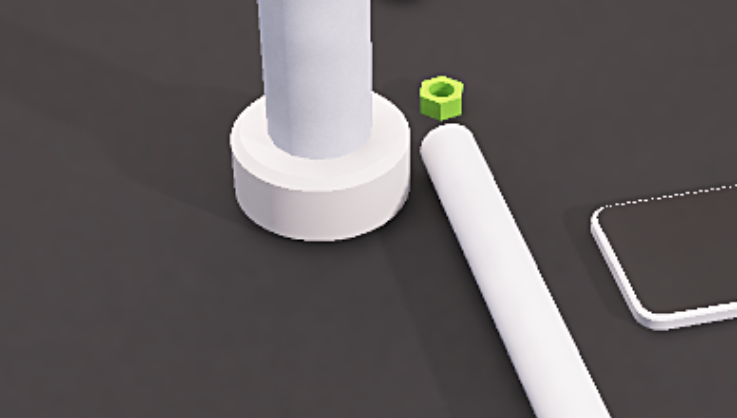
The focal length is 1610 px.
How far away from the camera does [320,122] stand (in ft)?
2.20

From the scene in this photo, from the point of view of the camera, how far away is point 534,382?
1.971 ft

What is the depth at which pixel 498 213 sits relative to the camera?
0.67 m

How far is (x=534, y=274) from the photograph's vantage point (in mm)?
642

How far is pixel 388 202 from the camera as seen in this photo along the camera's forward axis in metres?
0.69

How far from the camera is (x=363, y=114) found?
0.68 m

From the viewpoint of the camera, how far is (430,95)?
0.76 metres

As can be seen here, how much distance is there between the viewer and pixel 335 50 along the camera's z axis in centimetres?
64.9

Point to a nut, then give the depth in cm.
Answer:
(441, 97), 75.8 cm
